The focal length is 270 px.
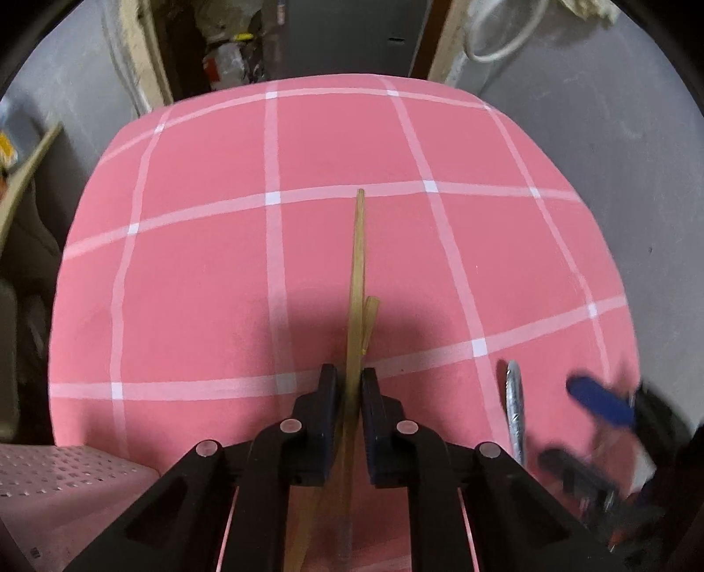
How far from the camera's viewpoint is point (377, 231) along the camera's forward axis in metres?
0.169

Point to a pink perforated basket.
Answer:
(66, 480)

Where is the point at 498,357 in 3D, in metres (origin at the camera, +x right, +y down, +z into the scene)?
(0.096, 0.032, 0.151)

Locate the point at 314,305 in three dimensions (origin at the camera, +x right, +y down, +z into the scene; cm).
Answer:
(-1.9, 0.0, 15.4)

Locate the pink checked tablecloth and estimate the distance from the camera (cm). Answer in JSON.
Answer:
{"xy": [211, 282], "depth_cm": 15.3}

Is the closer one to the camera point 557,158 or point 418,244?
point 418,244

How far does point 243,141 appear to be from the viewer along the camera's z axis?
17.5cm

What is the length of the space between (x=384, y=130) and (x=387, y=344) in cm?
17.1

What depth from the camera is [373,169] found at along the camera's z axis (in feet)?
0.594

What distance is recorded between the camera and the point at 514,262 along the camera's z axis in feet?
0.559

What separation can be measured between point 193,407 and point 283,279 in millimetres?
94

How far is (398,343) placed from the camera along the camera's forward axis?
15.2 cm

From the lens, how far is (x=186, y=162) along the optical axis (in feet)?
0.552

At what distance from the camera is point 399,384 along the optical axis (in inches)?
5.68

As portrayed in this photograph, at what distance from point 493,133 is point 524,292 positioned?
0.178 m

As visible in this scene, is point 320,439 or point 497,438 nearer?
point 320,439

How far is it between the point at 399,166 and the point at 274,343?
0.155 metres

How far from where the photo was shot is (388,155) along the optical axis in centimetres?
18.5

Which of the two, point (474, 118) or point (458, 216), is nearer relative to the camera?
point (458, 216)
